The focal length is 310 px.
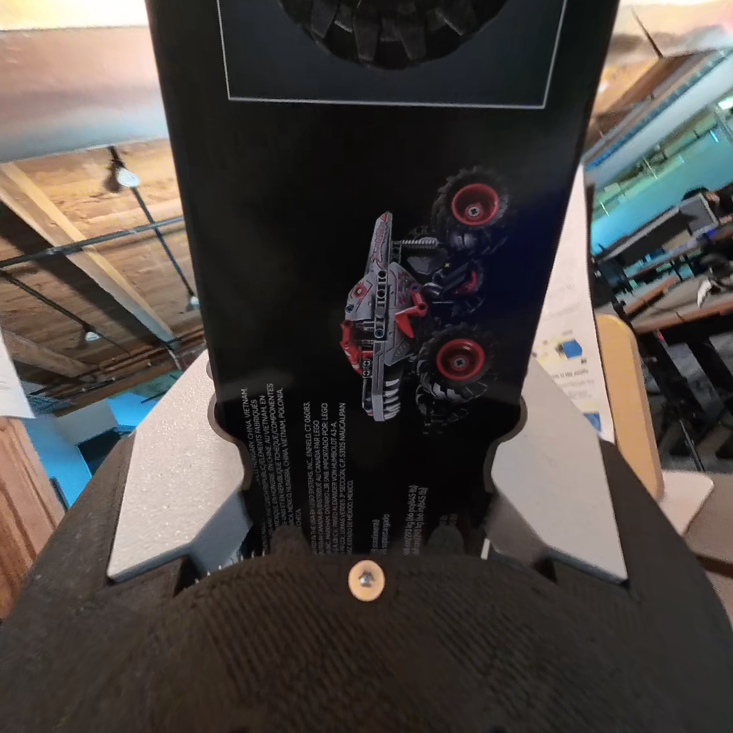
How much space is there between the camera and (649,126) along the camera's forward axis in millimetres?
4899

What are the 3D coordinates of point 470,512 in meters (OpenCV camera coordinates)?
(0.035, 0.049, 0.104)

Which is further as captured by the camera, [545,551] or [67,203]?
[67,203]

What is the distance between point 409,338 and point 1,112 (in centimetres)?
190.5

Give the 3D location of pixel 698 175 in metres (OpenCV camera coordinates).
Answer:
(4.981, -2.867, 4.615)

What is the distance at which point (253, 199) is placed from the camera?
0.066 metres

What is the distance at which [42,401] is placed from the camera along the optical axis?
13.835ft

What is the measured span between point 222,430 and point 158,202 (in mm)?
3641

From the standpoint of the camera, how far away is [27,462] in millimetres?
838

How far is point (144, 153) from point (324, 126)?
327.7 cm

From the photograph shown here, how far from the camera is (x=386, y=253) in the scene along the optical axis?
2.80 inches

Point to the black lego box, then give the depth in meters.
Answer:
[365, 246], 0.070 meters

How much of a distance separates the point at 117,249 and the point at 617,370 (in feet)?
13.343

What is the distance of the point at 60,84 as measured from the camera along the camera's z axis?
1.182 m

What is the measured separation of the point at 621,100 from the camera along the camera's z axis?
4.679m

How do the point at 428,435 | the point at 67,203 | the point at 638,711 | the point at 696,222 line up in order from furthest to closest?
1. the point at 696,222
2. the point at 67,203
3. the point at 428,435
4. the point at 638,711

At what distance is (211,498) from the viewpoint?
66 millimetres

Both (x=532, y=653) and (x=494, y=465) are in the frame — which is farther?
(x=494, y=465)
